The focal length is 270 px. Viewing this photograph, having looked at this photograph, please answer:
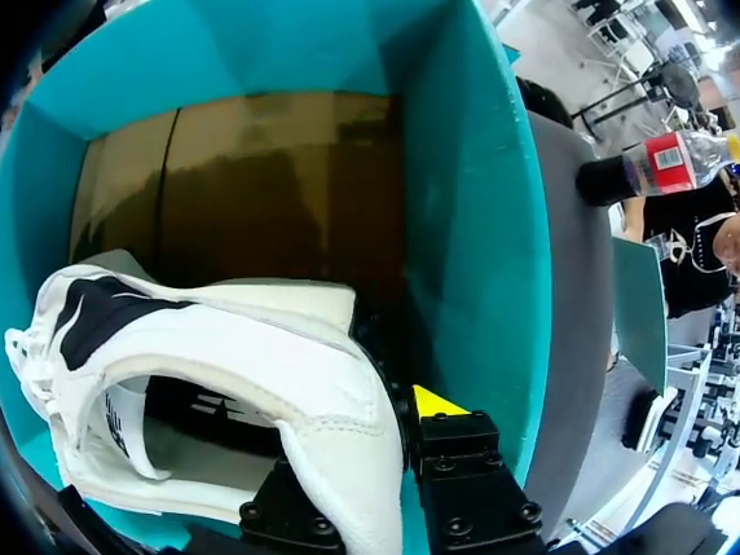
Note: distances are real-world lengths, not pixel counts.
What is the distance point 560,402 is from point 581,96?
7.969ft

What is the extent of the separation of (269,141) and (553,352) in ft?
1.140

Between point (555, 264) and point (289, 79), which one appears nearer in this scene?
point (289, 79)

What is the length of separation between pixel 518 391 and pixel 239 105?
0.277 m

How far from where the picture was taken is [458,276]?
0.132 m

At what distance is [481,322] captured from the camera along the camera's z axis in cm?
11.2

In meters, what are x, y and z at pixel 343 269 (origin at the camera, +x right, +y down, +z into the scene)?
(-0.020, -0.006, 0.201)

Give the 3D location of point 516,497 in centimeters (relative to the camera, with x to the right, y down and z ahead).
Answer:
(3.7, 5.7, 4.5)

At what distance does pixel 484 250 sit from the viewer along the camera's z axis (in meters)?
0.110

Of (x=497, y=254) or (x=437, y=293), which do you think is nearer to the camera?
(x=497, y=254)

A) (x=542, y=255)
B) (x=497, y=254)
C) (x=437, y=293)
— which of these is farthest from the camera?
(x=437, y=293)

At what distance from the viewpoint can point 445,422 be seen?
7.8 cm

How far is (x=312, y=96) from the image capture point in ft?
0.643

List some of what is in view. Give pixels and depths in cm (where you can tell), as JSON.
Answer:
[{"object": "teal wall", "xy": [476, 188], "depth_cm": 11.2}, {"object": "white shoe", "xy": [255, 357]}]

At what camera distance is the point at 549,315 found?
79 mm

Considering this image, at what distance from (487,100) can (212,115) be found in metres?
0.219

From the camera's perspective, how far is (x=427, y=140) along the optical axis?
161 millimetres

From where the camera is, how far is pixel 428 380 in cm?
16.8
